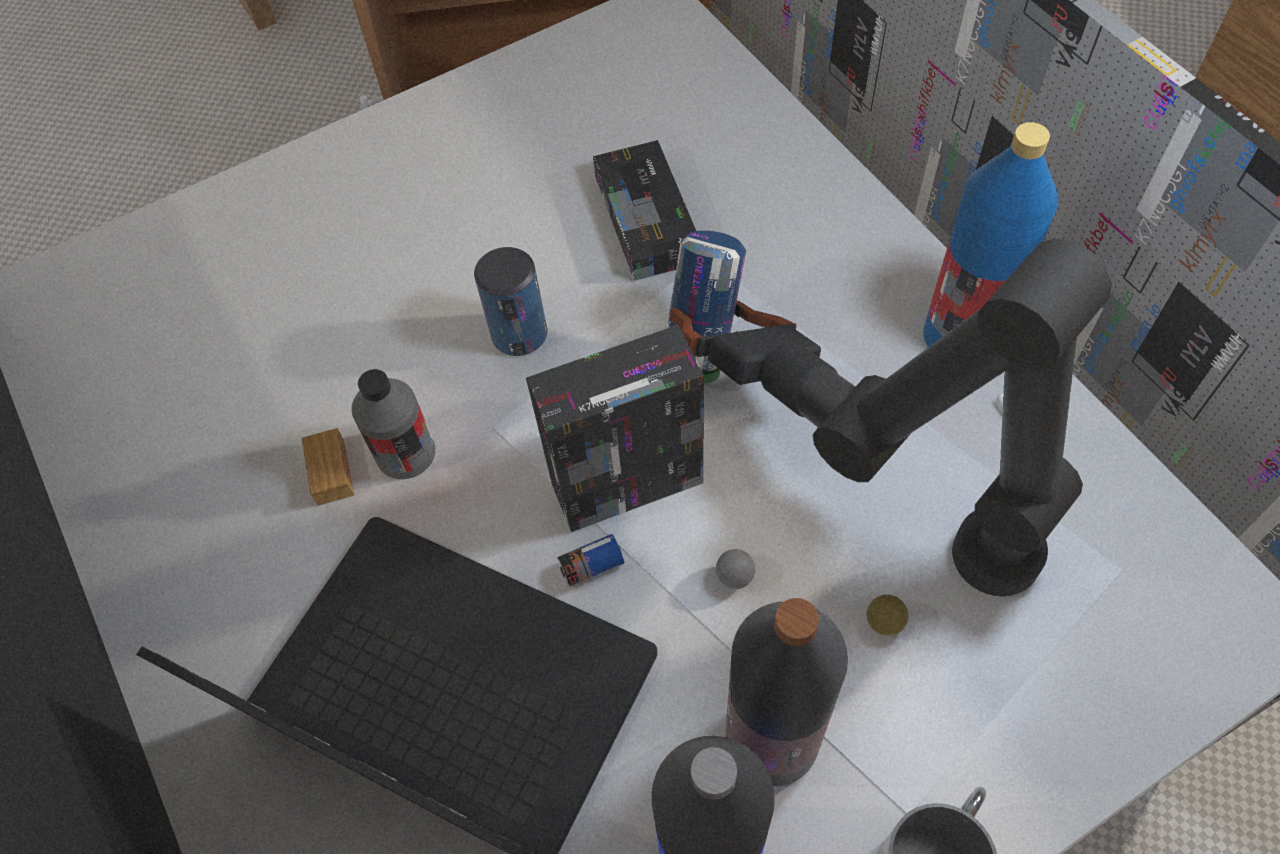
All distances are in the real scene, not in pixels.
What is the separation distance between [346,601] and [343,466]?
0.489ft

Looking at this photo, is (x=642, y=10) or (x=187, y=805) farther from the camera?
(x=642, y=10)

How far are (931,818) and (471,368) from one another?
0.680 meters

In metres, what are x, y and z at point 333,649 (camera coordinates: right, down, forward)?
(-0.302, 0.219, 1.095)

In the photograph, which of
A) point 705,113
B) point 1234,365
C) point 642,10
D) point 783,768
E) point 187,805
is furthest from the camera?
point 642,10

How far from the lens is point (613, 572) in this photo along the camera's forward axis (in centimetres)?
113.8

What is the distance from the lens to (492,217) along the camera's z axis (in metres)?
1.390

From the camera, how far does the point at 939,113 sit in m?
1.346

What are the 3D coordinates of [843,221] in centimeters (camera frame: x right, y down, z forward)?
(24.9, -25.2, 136.1)

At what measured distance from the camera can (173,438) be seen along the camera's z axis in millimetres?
1245

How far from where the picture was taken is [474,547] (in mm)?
1159

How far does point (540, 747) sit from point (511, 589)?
6.42 inches

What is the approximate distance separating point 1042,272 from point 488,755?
645 millimetres

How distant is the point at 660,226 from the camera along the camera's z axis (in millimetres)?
1319

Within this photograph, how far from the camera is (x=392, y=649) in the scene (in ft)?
3.584

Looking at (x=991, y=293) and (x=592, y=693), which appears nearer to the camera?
(x=592, y=693)

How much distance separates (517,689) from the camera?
106.6 centimetres
